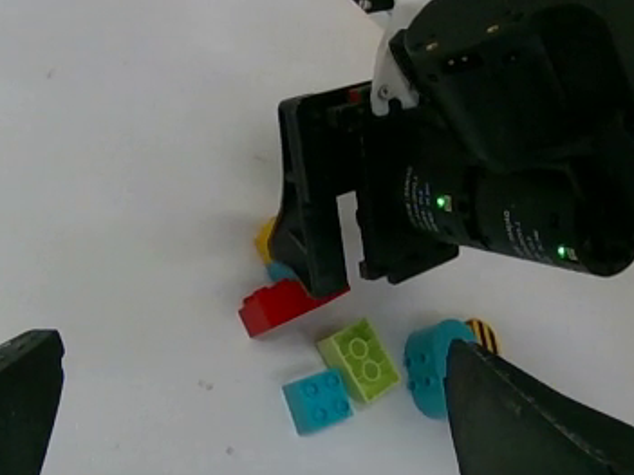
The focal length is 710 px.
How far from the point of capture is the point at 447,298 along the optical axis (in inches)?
20.55

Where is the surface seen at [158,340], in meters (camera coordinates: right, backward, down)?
(-0.093, -0.407, 0.060)

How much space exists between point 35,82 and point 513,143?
30.2 cm

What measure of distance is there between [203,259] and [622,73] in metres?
0.28

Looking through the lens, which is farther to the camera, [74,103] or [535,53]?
[74,103]

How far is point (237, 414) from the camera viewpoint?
1.361 feet

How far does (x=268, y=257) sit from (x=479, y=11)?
0.25 metres

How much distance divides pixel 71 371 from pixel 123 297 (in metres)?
0.05

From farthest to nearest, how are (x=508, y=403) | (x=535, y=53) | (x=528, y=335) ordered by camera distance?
(x=528, y=335)
(x=535, y=53)
(x=508, y=403)

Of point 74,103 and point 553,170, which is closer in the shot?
point 553,170

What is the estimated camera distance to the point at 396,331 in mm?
491

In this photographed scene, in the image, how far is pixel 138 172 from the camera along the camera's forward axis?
437mm

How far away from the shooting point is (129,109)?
450mm

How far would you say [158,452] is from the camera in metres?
0.39

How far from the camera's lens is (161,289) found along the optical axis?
419mm

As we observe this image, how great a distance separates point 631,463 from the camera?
3.24 inches

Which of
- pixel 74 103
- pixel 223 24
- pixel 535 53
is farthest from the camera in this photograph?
pixel 223 24

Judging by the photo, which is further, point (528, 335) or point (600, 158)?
point (528, 335)

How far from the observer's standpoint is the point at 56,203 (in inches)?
15.96

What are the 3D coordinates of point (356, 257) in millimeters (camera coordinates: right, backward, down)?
(27, -494, 14)

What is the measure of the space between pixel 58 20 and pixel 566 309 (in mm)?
434

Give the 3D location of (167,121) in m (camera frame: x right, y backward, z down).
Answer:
(-0.098, -0.460, -0.075)

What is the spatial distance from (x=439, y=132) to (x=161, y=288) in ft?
0.64
